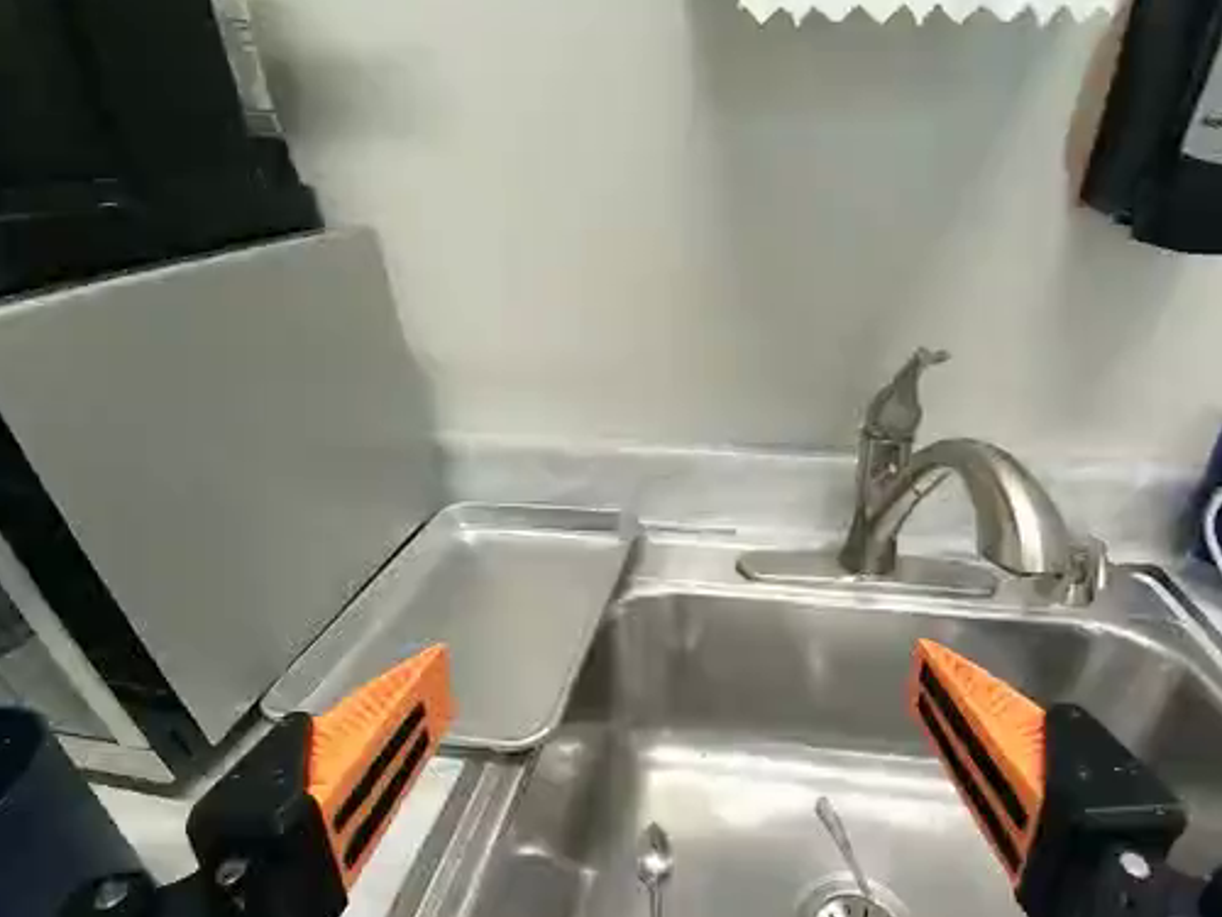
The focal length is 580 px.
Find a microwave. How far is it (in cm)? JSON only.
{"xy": [147, 475], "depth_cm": 34.4}
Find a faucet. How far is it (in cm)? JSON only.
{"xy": [1022, 531], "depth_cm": 34.2}
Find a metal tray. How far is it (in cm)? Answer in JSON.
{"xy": [512, 585], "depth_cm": 60.4}
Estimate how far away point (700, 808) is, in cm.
61.1
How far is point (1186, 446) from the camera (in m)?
0.60
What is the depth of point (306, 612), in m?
0.48
